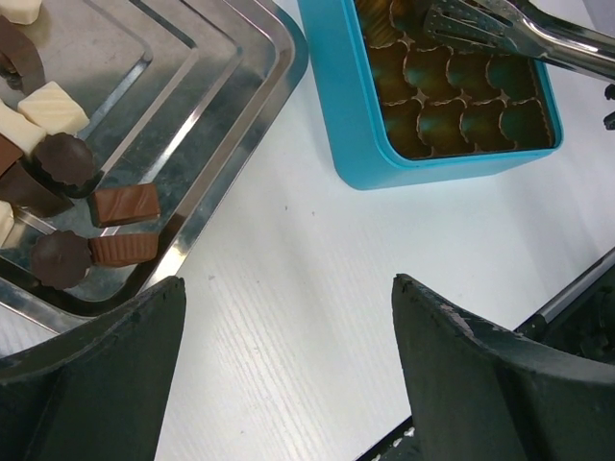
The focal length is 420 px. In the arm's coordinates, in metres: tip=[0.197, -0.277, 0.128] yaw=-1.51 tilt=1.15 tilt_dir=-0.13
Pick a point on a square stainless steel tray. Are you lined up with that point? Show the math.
Square stainless steel tray: at (180, 71)
Where the gripper would land, going straight down: (213, 302)
Error right in the picture: about -0.029 m
Error up in the picture: about 0.149 m
Picture right, in the arm's axes = (cos(yaw), sin(yaw)) = (cos(-1.51), sin(-1.51)) = (0.061, -0.998)
Picture up, in the arm's axes = (-sin(yaw), cos(yaw)) = (0.998, 0.061)
Move = error right * picture right + error up * picture up = -0.029 * (0.061, -0.998) + 0.149 * (0.998, 0.061) = (0.147, 0.038) m
New position = tip + move = (0.197, -0.277) + (0.147, 0.038) = (0.344, -0.239) m
Distance to move = sqrt(0.147^2 + 0.038^2) = 0.152 m
Lined up (within 0.02 m)? 0.152 >= 0.02, so no
